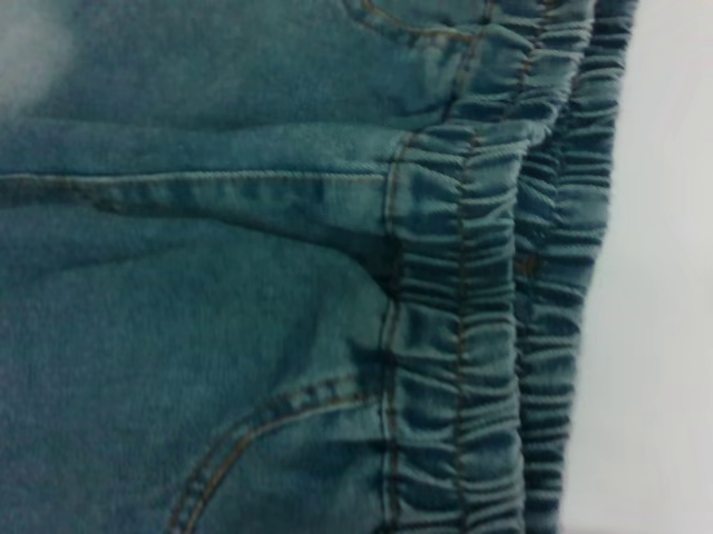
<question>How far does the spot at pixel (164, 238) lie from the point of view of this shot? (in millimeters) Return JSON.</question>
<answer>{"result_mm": 258}</answer>
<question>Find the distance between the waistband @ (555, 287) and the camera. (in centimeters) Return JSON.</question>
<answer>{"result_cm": 22.5}</answer>
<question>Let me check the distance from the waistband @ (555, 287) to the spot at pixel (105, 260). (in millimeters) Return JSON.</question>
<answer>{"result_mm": 170}</answer>
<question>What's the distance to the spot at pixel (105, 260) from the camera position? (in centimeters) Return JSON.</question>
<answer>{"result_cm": 26.5}</answer>
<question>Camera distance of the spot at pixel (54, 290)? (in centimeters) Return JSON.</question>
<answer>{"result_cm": 26.9}</answer>
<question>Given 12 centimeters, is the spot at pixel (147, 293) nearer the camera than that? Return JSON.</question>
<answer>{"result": false}</answer>
